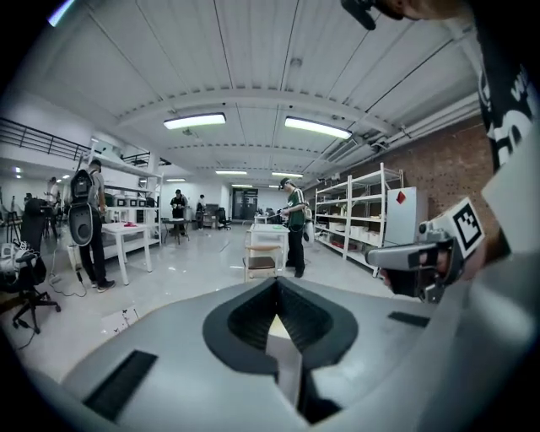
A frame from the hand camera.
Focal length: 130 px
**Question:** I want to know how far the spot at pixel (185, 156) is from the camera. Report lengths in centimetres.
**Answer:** Approx. 377 cm

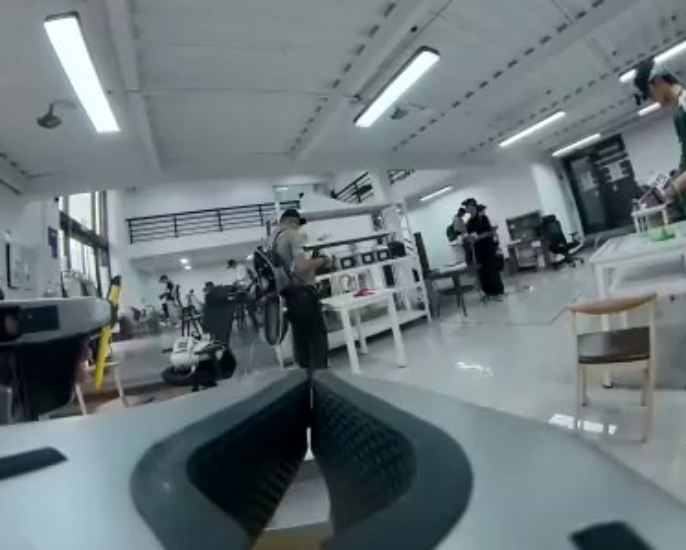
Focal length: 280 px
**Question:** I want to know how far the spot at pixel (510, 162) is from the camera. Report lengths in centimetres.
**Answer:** Approx. 461 cm

